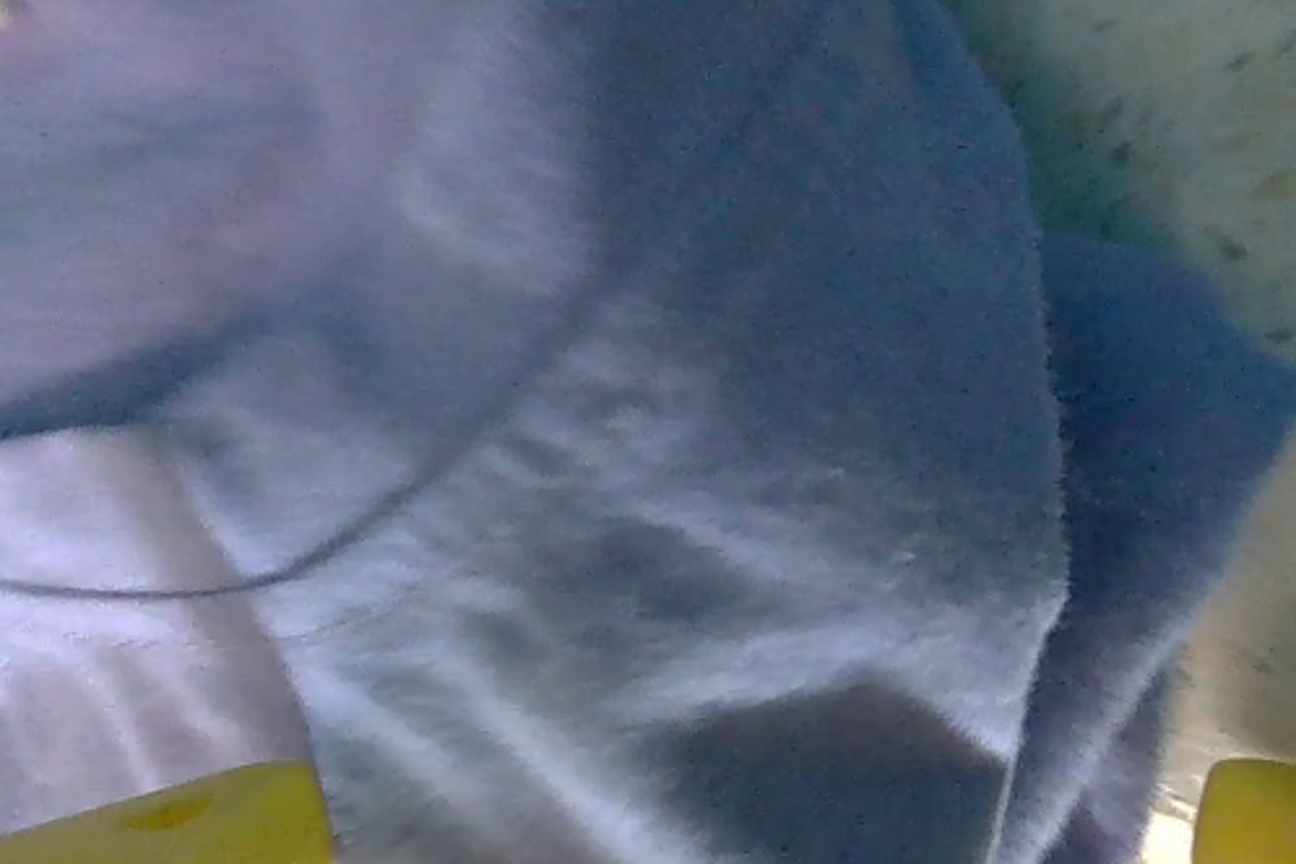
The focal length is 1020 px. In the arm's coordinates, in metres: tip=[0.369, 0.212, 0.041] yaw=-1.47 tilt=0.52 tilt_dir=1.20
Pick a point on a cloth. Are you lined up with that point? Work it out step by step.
Cloth: at (636, 451)
Spot straight below the gripper: (758, 813)
Offset right in the image ≈ -0.011 m
Offset up in the image ≈ 0.033 m
Image right, in the arm's axes = (cos(yaw), sin(yaw)) = (cos(-1.47), sin(-1.47)) = (0.101, -0.995)
Image up, in the arm's axes = (-sin(yaw), cos(yaw)) = (0.995, 0.101)
Move = offset right * image right + offset up * image up = -0.011 * (0.101, -0.995) + 0.033 * (0.995, 0.101) = (0.032, 0.014) m
New position = tip + move = (0.369, 0.212) + (0.032, 0.014) = (0.401, 0.226) m
Distance to move = sqrt(0.032^2 + 0.014^2) = 0.035 m
Lined up (within 0.02 m)? 0.035 >= 0.02, so no
